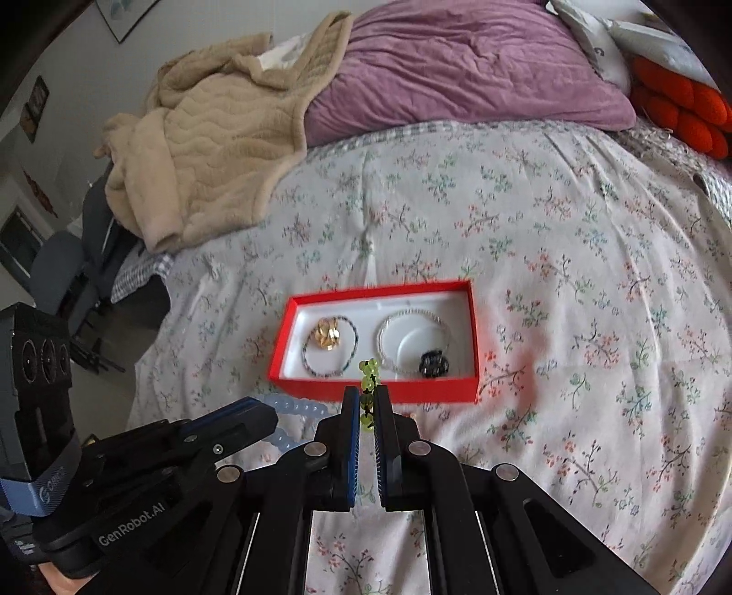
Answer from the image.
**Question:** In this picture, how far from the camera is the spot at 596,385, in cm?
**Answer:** It's 18.7 centimeters away.

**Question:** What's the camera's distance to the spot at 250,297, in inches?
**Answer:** The camera is 15.4 inches from the spot at 250,297.

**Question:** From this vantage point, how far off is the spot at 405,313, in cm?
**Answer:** Looks like 25.8 centimeters.

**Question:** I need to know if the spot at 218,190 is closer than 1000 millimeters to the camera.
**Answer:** yes

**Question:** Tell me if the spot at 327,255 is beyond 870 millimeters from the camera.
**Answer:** no

